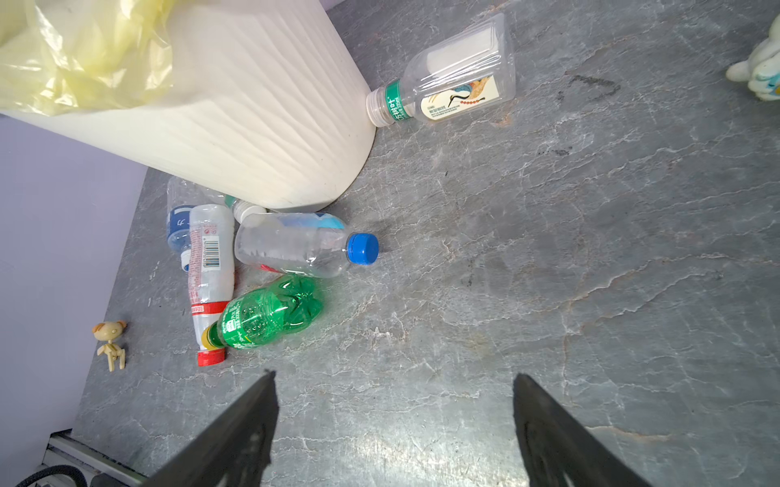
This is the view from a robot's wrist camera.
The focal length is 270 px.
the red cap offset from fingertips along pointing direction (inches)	7.6
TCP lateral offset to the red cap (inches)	9.4 to the left
